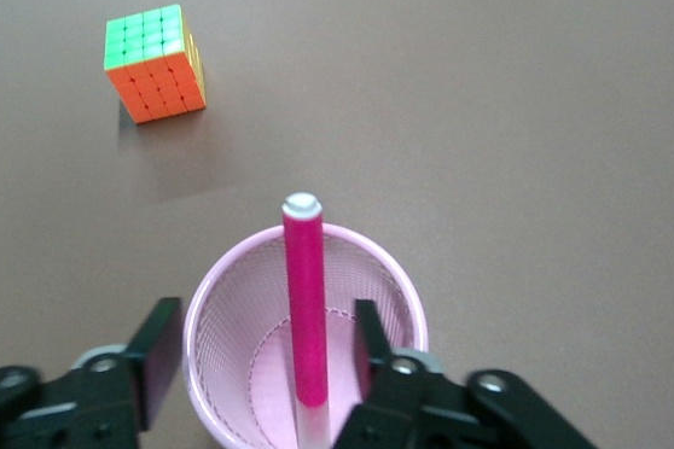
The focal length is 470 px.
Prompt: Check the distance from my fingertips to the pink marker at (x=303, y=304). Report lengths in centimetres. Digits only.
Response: 3.0

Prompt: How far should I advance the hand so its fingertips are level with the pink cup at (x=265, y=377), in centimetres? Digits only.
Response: 7.7

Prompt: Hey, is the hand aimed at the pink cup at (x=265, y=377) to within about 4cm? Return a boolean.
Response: False

